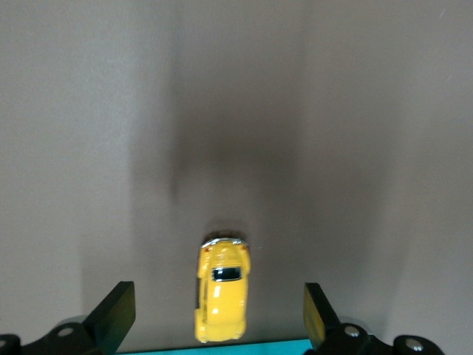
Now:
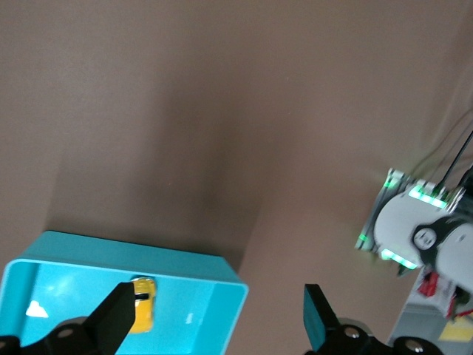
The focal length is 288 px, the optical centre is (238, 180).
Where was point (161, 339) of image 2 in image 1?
out of view
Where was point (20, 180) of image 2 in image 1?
[27, 299]
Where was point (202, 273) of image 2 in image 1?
out of view
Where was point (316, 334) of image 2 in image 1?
on the gripper
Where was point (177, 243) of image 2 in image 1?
[286, 332]
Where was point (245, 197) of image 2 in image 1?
[387, 240]
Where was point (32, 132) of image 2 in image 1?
[23, 221]
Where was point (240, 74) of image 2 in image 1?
[358, 25]
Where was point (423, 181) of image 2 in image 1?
out of view
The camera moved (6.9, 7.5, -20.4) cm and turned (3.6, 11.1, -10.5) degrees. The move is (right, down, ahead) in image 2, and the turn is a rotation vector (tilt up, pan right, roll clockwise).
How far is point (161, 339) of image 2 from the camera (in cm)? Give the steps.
Match in image 1: out of view, so can't triangulate
Depth ≈ 54.4 cm
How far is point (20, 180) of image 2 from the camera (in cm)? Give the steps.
Match in image 1: (27, 299)
Lens distortion: small
Corrected for the turn = (27, 299) rotated by (-3.6, -11.1, 10.5) degrees = (-109, 291)
Shift in x = -109 - 20 = -129 px
Pixels from centre = -109 - 238 = -347 px
Depth = (focal length × move right - pixels from centre × move ahead) / shift = (288 × 6.9 - (-347) × (-20.4)) / (-129) = (1987.2 - 7078.8) / (-129) = -5091.6 / (-129) = 39.5 cm
